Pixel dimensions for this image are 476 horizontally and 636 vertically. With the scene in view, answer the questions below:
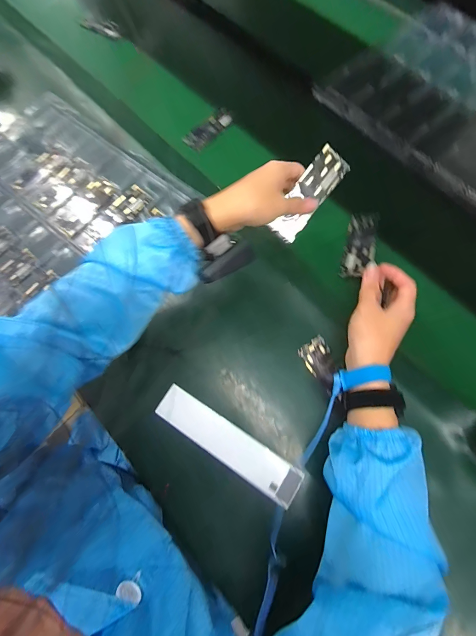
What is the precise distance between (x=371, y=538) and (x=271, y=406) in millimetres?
183

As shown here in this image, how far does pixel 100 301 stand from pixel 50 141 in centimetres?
47.3

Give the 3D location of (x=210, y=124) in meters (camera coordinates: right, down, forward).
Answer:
(-0.054, -0.376, 0.571)

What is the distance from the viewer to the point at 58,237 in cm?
49.6

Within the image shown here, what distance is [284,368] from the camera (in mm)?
432

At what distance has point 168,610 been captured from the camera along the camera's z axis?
249 mm

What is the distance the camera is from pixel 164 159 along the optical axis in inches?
22.15

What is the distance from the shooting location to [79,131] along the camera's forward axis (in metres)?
0.576

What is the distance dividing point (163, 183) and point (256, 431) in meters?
0.448

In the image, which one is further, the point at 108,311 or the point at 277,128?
the point at 277,128

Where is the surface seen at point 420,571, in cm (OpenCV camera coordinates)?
(15.5, 21.5, 24.9)

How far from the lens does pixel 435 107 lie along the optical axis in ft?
1.891

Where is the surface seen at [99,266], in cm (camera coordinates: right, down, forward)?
(-15.0, -5.6, 31.7)

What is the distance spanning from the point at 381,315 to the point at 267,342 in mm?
166

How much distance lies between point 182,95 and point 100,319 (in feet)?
2.381

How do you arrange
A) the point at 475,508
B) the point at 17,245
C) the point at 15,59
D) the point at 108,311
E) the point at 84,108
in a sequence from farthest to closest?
1. the point at 15,59
2. the point at 84,108
3. the point at 17,245
4. the point at 475,508
5. the point at 108,311

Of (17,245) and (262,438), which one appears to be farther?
(17,245)

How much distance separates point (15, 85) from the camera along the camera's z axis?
26.78 inches

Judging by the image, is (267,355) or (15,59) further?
(15,59)

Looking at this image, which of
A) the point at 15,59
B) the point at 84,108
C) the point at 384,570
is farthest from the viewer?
the point at 15,59

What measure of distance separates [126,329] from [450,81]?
79.4 centimetres

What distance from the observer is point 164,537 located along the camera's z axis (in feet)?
0.961

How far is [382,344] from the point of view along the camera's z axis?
0.345 metres
